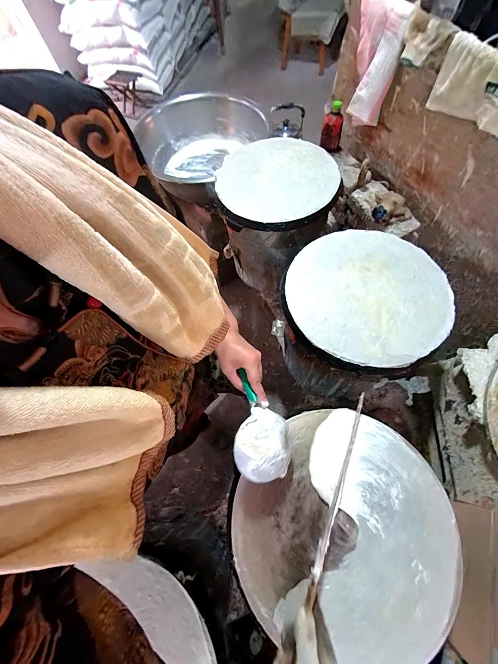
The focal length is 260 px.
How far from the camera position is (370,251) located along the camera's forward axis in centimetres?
68.3

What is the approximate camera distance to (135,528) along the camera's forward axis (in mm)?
227

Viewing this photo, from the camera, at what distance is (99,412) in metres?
0.17

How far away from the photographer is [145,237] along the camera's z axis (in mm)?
206

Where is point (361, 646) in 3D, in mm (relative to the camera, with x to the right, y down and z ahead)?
(166, 465, 385)

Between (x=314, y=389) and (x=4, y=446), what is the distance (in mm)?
824

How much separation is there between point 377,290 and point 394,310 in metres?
0.06

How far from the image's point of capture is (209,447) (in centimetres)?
118.1

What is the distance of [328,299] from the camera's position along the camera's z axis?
0.62 m

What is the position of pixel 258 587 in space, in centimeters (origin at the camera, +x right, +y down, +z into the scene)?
(1.6, 40.9, 41.7)

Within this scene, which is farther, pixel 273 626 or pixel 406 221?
pixel 406 221

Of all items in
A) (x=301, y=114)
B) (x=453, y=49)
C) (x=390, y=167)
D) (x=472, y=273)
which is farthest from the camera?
(x=301, y=114)

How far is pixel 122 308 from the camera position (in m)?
0.20

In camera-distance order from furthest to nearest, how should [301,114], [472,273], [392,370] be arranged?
[301,114], [472,273], [392,370]

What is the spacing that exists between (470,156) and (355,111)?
420mm

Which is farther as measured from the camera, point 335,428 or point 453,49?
point 453,49

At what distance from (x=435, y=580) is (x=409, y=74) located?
4.246ft

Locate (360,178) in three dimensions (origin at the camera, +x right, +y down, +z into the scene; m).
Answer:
(0.419, -0.578, 0.980)

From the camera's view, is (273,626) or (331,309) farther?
(331,309)

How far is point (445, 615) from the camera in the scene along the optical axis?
1.318ft

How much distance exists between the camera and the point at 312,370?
0.76 m

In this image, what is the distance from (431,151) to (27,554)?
1258mm

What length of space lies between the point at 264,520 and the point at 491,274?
3.360 ft
